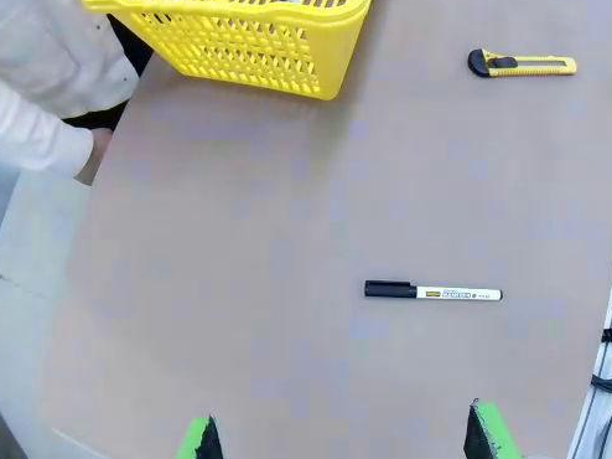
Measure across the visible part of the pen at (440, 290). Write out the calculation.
True size ≈ 13.9 cm
Edge pixels: (364, 288), (502, 293)
Apparent size = sqrt((502 - 364)^2 + (293 - 288)^2) = 138 px
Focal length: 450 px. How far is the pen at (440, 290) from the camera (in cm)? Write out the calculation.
Depth = focal length * true size / apparent size = 450 * 13.9 / 138 = 45.3 cm
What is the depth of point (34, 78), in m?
0.435
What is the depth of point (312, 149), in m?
0.456
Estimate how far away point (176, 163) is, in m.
0.463
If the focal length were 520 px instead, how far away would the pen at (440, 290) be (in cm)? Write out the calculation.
Depth = focal length * true size / apparent size = 520 * 13.9 / 138 = 52.4 cm
